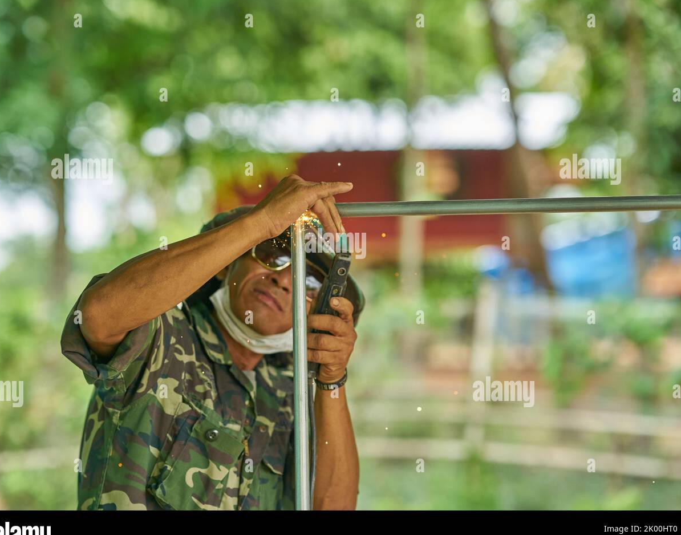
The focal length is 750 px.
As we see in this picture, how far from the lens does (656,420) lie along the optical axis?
6.38m

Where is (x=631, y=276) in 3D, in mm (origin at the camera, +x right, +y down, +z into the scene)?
(2690, 87, 6987)

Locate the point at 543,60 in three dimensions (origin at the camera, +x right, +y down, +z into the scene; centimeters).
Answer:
(225, -229, 836)

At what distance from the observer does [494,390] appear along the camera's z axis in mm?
7392

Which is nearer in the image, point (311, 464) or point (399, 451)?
point (311, 464)

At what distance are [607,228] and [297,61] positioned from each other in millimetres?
3793

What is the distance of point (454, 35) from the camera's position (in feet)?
31.4

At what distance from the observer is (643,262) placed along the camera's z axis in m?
6.94

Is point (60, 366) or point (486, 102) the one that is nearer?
point (60, 366)

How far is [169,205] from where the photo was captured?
7799mm

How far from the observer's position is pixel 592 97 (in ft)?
24.2

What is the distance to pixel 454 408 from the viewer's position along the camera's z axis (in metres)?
7.29

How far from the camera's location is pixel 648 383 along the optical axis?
6479mm

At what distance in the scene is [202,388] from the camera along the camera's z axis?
1762 millimetres

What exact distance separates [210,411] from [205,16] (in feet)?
17.0

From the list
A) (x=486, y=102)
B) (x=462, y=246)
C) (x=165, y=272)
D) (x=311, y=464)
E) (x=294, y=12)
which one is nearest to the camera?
(x=165, y=272)

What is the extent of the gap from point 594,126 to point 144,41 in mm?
4238

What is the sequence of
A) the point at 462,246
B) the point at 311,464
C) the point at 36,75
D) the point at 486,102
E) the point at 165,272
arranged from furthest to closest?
the point at 462,246 > the point at 486,102 > the point at 36,75 > the point at 311,464 > the point at 165,272

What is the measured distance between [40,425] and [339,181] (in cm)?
528

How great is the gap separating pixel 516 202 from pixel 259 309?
0.66 metres

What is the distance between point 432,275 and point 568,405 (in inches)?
96.0

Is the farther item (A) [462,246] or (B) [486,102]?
(A) [462,246]

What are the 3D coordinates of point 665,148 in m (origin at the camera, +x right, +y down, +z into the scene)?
(2.80, -1.02, 6.52)
